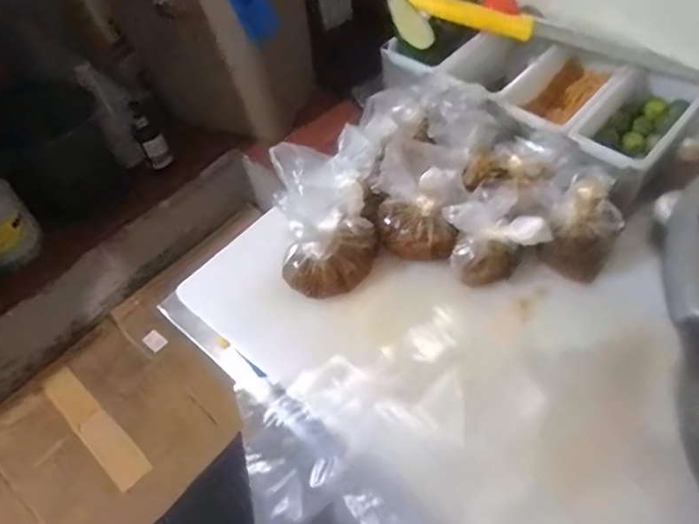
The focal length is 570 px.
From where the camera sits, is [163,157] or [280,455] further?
[163,157]

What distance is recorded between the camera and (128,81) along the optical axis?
4.587 feet

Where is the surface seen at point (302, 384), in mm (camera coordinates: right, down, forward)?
(-37, 99, 459)

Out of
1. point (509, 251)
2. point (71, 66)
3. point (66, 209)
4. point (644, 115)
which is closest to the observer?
point (509, 251)

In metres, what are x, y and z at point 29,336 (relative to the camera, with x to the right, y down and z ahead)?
(-0.743, 0.173, 1.354)

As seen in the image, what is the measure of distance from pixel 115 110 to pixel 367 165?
42.45 inches

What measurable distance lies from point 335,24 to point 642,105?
1347 millimetres

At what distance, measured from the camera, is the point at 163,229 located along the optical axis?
148.8 cm

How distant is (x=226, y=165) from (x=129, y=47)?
348 mm

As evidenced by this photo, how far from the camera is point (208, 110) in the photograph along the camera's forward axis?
151.7 centimetres

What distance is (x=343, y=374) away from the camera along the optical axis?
1.486ft

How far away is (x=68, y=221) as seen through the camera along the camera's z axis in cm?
149.4

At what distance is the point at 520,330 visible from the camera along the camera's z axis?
1.511 feet

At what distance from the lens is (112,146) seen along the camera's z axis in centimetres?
143.1

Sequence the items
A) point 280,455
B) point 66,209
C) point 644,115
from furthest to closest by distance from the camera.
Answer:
1. point 66,209
2. point 644,115
3. point 280,455

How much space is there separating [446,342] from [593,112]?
28.6 cm

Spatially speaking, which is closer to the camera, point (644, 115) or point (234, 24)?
point (644, 115)

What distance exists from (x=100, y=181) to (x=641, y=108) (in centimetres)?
132.4

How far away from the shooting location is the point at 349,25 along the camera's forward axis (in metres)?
1.800

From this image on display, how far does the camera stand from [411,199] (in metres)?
0.512

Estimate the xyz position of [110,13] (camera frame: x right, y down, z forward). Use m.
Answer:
(-0.508, -0.529, 1.234)

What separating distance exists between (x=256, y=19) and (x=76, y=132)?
0.509 m

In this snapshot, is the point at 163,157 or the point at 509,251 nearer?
the point at 509,251
